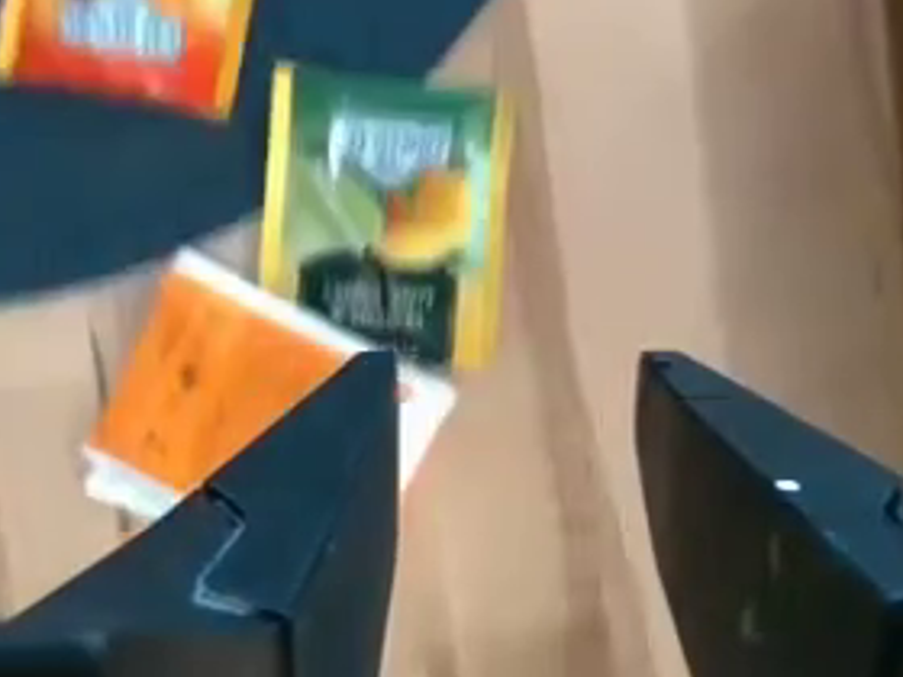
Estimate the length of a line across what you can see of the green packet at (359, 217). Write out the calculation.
True size ≈ 6.5 cm
Endpoints: (262, 210), (500, 229)
Size in the image = √((500 - 262)² + (229 - 210)²) = 239 px
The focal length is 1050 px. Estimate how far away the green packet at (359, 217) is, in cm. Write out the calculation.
Distance from the camera = focal length × true size / size in the image = 1050 × 6.5 / 239 = 28.6 cm
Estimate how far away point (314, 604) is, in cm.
6.3
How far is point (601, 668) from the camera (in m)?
0.295
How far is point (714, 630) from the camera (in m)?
0.087
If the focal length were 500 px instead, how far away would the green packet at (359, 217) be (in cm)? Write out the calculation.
Distance from the camera = focal length × true size / size in the image = 500 × 6.5 / 239 = 13.6 cm
